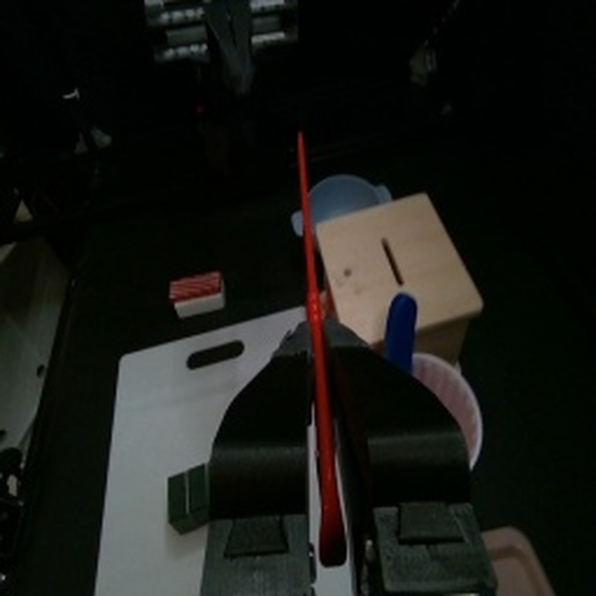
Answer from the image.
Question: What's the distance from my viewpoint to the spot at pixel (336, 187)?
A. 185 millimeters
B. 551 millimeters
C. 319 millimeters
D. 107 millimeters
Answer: B

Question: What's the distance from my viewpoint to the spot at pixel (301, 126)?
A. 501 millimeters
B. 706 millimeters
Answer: B

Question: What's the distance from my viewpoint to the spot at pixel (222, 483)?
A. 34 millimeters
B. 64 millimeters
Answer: B

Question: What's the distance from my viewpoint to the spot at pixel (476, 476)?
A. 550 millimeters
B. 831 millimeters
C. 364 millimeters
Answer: C

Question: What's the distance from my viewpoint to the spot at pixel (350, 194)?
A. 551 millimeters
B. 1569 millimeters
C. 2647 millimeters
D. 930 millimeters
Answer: A

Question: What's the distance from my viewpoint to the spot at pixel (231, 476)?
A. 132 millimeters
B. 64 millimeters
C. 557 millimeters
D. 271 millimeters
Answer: B

